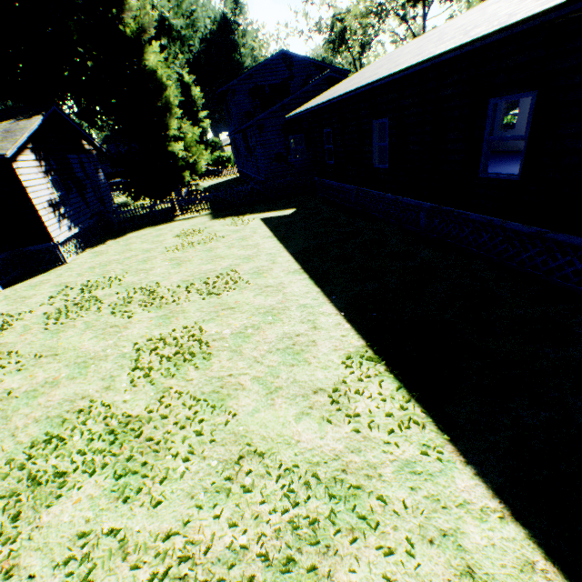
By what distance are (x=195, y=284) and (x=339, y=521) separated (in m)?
7.29

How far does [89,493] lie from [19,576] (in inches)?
31.7

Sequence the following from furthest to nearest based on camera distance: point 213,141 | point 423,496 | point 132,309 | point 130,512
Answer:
1. point 213,141
2. point 132,309
3. point 130,512
4. point 423,496

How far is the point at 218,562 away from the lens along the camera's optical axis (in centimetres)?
282

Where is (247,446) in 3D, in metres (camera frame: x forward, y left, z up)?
(3.86, 0.57, -2.06)

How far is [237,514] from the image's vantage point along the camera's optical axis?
125 inches

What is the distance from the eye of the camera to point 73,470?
392 centimetres

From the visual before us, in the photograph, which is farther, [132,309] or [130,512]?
[132,309]

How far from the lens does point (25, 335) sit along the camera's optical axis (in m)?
7.62

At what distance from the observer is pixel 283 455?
145 inches

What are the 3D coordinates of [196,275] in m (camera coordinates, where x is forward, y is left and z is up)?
(9.54, 3.09, 0.52)

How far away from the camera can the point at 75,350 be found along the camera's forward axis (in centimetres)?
659

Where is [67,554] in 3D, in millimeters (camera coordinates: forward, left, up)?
(3072, 2357, -2779)

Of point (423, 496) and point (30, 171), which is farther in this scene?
point (30, 171)

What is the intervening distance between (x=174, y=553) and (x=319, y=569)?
147 cm

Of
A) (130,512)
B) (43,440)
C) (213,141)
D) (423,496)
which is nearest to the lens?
(423,496)

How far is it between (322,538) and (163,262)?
1050 centimetres

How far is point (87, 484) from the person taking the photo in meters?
3.73

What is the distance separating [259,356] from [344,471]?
255 cm

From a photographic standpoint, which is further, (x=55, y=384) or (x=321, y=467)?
(x=55, y=384)

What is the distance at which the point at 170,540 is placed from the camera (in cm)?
304

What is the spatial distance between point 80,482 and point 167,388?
157 centimetres

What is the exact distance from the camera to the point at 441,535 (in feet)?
9.02
